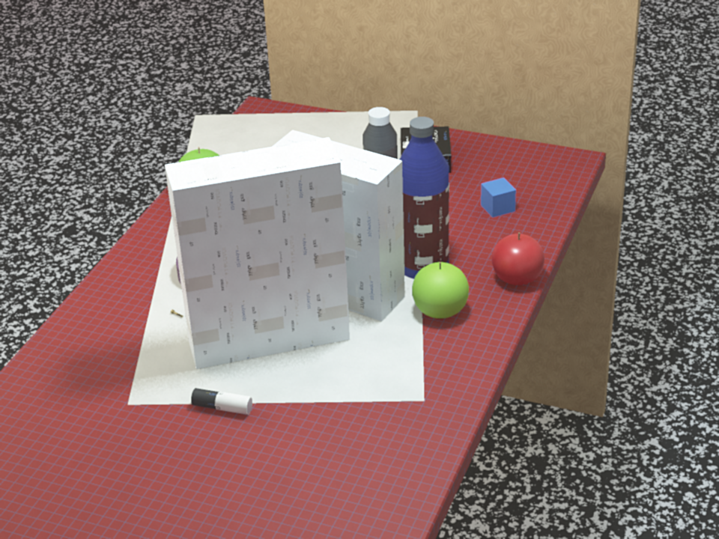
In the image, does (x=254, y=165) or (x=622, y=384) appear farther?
(x=622, y=384)

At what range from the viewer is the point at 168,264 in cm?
191.8

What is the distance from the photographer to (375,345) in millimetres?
1760

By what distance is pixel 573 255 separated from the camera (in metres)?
2.37

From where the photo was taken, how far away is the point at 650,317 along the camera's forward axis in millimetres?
2779

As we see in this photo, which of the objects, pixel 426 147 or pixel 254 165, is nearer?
pixel 254 165

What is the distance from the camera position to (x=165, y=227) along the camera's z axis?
1.99m

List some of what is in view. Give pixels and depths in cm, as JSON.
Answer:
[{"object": "box", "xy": [261, 251], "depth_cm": 166.0}, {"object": "bottle", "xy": [425, 200], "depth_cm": 179.5}]

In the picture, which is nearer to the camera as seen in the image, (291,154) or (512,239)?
(291,154)

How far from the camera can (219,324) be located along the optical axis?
5.593ft

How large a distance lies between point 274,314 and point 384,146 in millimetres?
386

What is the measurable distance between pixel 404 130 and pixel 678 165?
1.28m

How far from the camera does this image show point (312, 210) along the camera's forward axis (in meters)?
1.65

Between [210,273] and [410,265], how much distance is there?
1.032ft

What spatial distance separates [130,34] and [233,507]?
2.55 m

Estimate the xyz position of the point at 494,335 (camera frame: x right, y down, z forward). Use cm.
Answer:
(16.9, 8.2, 176.9)

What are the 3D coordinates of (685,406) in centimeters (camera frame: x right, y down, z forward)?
(58.9, 24.8, 256.2)

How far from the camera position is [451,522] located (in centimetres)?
234.9
